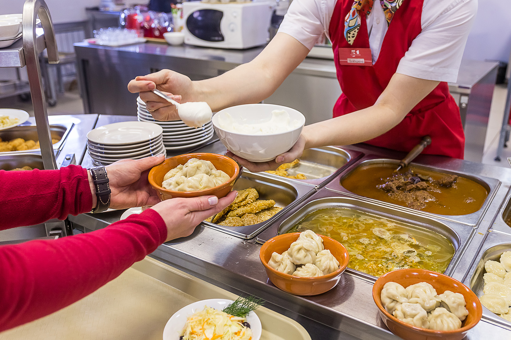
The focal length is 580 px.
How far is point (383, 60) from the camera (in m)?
1.327
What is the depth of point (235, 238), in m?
1.060
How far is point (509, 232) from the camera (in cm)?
105.9
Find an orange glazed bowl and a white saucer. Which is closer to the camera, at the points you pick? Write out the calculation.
Orange glazed bowl: pixel (184, 158), depth ≈ 106.7 cm
White saucer: pixel (124, 133), depth ≈ 138.3 cm
Depths: 106.7 < 138.3
Answer: orange glazed bowl
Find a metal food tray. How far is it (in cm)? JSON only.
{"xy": [378, 210], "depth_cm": 117.9}
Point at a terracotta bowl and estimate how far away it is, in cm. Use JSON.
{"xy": [299, 281], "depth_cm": 89.1}
